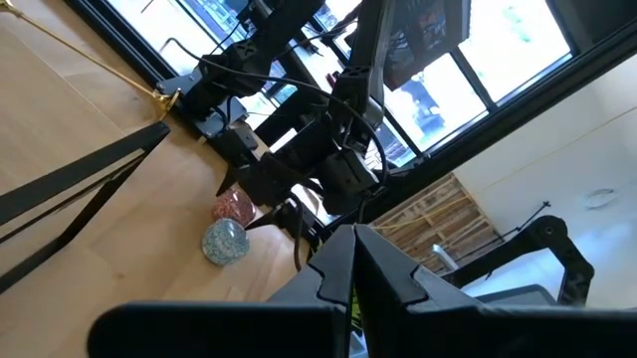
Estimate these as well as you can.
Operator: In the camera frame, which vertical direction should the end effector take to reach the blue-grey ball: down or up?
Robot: Down.
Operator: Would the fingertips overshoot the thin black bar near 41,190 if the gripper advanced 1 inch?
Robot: No.
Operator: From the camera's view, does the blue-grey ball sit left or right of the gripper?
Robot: Left.
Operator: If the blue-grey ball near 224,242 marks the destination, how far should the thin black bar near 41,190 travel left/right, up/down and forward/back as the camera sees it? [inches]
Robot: 0.1 inches right; 3.0 inches down; 11.0 inches forward.
